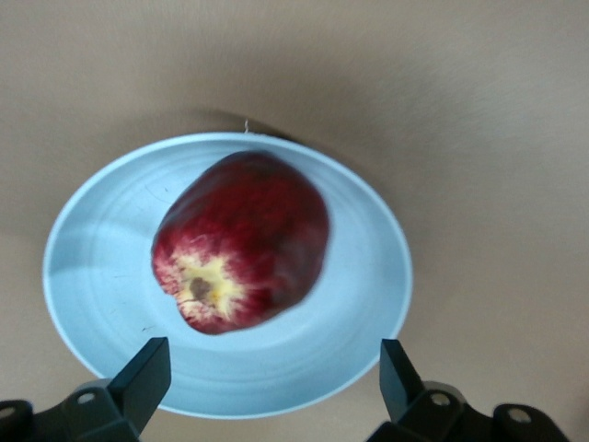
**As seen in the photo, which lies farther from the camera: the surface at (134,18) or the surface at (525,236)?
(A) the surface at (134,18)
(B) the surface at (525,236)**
(B) the surface at (525,236)

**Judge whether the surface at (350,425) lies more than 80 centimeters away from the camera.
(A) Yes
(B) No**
(B) No

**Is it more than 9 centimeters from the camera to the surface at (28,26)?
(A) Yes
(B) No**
(A) Yes

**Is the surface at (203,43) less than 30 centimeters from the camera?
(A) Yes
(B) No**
(A) Yes

